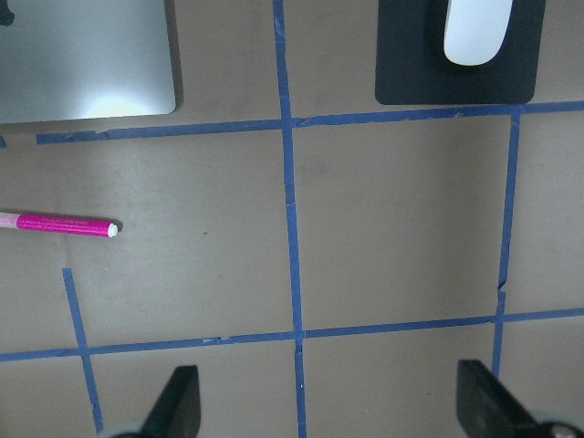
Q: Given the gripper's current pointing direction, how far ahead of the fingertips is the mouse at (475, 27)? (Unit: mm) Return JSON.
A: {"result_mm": 255}
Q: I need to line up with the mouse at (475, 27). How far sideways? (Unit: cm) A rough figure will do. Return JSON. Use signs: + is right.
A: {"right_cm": 16}
